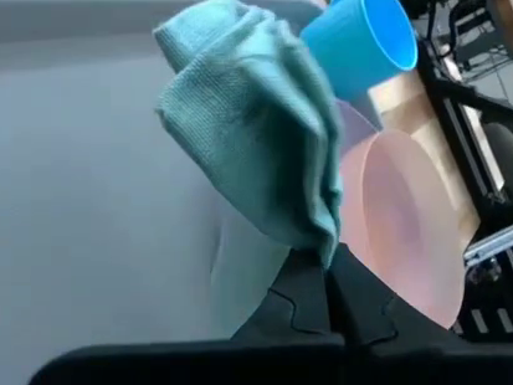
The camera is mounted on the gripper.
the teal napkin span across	38 millimetres
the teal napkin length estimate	65 millimetres
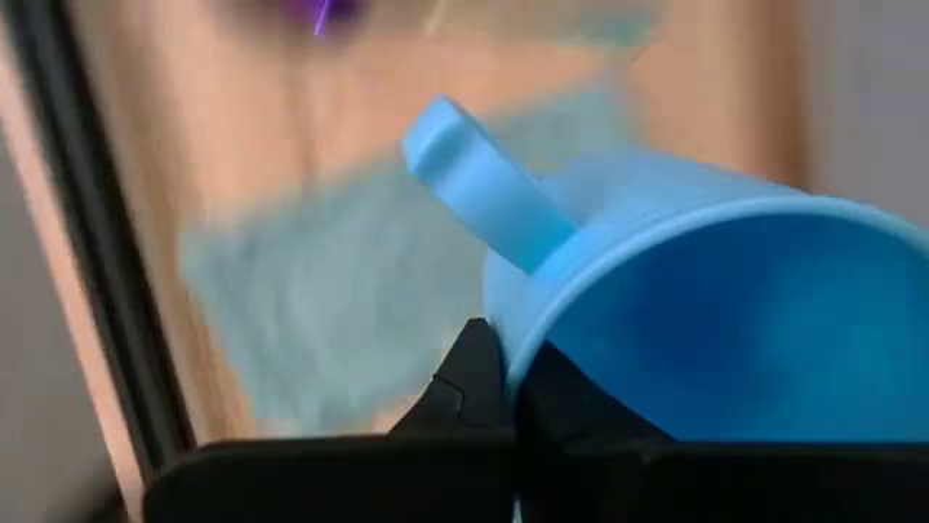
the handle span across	14 millimetres
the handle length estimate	35 millimetres
